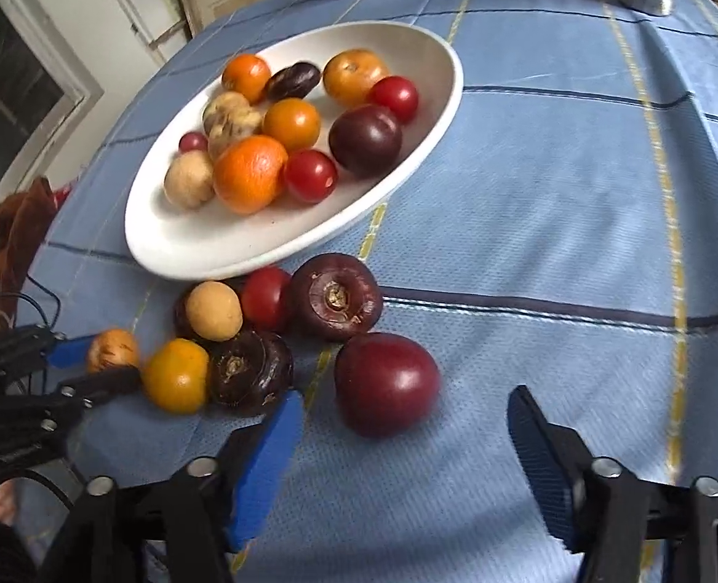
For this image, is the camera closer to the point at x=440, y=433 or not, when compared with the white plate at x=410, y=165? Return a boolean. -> True
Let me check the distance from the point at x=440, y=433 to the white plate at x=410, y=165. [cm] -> 11.7
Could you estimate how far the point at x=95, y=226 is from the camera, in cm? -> 34.5
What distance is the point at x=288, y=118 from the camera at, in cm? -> 21.4
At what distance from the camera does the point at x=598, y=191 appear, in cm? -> 16.5
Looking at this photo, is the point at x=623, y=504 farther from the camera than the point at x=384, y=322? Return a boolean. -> False
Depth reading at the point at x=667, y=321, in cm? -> 12.3
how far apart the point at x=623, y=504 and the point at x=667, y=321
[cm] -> 11.3
